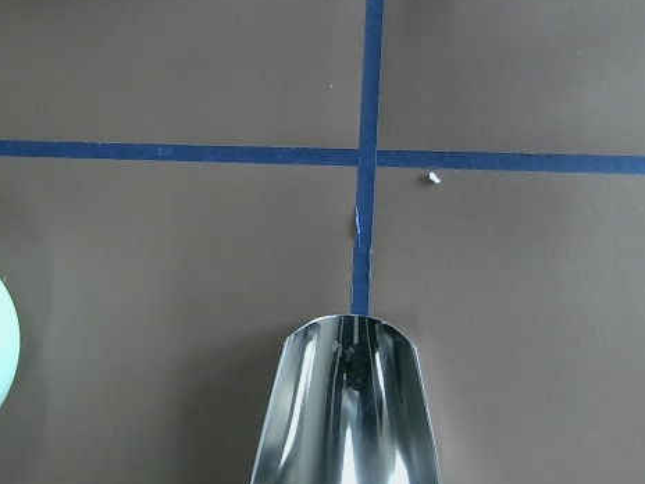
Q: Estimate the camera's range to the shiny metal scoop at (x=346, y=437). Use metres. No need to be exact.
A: 0.34 m
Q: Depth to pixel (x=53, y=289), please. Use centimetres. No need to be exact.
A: 39 cm
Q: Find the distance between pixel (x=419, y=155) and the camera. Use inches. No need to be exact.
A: 14 in
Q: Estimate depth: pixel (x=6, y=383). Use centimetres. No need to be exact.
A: 37 cm
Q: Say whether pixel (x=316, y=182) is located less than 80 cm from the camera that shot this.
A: Yes
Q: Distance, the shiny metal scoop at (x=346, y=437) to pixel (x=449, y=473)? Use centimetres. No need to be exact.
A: 6 cm
